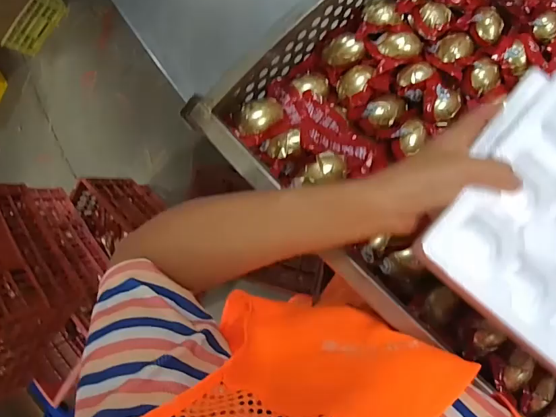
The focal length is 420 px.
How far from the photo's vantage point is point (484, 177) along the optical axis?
274 mm

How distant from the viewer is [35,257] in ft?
2.534

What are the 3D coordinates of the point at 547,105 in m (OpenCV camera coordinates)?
(0.215, -0.086, 0.279)

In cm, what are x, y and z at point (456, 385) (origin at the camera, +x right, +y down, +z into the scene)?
(12.9, 13.7, 27.3)

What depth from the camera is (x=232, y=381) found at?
27.2cm

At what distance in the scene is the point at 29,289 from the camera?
68.7 cm

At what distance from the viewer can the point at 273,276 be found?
128.8cm

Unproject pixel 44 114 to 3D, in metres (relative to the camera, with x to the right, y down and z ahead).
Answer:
(-1.318, -0.489, 1.983)

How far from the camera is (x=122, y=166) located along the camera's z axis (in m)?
1.700

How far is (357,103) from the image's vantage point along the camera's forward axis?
47.5 cm

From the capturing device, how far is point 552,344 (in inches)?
10.40

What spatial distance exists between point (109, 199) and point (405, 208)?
108.1 centimetres

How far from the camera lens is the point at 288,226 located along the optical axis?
0.319m
